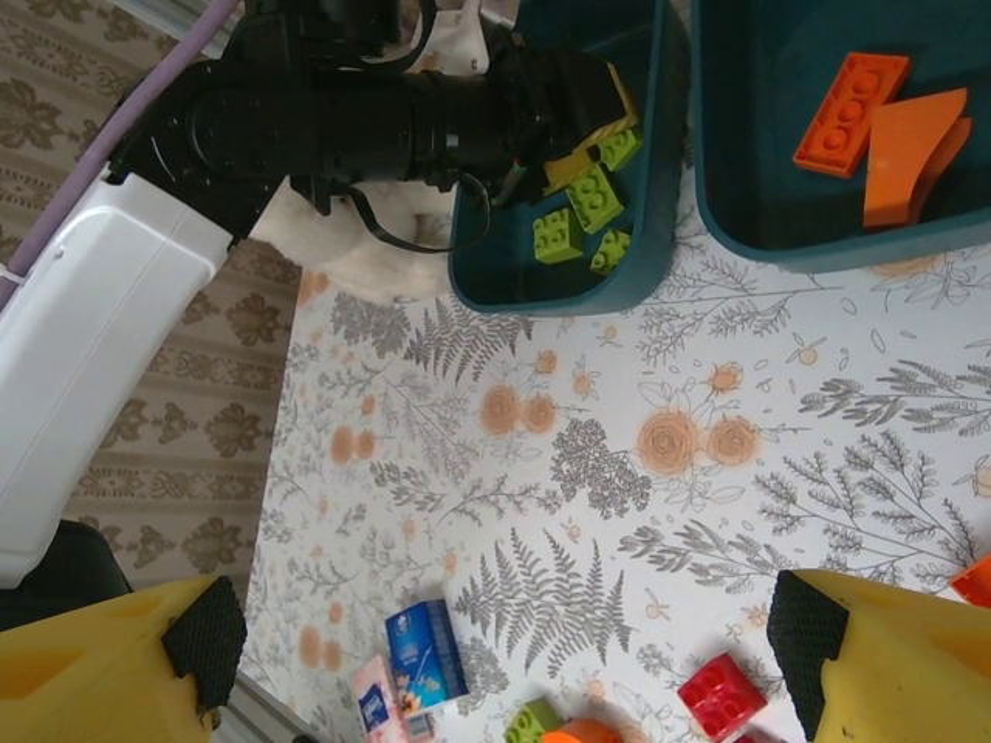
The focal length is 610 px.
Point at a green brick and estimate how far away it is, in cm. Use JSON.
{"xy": [596, 205], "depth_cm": 43.8}
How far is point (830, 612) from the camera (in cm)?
7.8
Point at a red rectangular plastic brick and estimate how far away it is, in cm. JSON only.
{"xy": [869, 81], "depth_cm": 32.4}
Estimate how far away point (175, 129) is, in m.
0.237
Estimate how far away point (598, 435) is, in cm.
41.9
